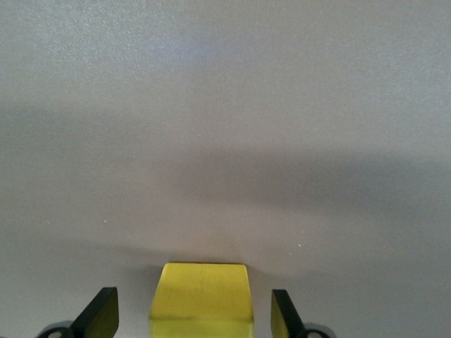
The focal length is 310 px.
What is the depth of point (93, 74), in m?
0.16
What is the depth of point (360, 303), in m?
0.19
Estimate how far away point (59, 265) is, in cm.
19.0
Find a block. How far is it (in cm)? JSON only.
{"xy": [200, 317], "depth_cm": 13.9}
